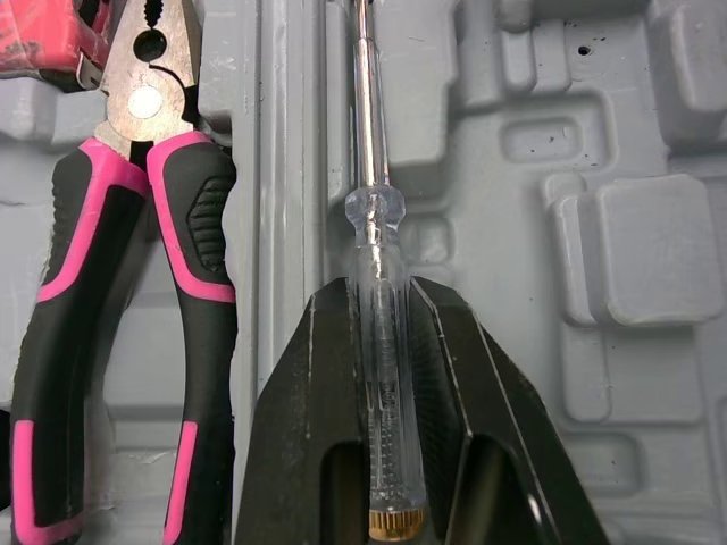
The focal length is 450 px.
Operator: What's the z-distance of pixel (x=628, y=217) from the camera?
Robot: 3.5 inches
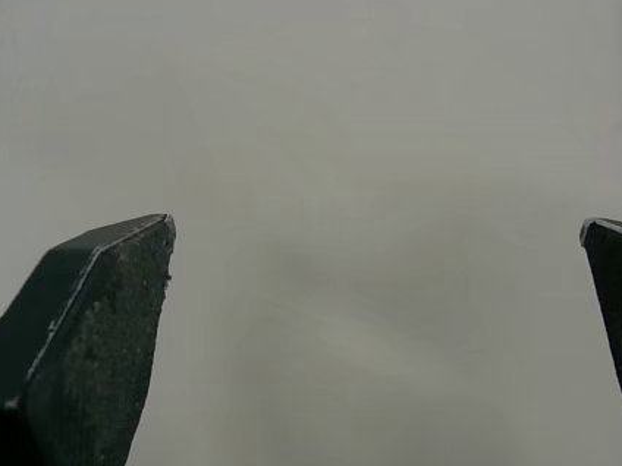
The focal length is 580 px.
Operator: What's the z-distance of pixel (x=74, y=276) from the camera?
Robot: 2.7 inches
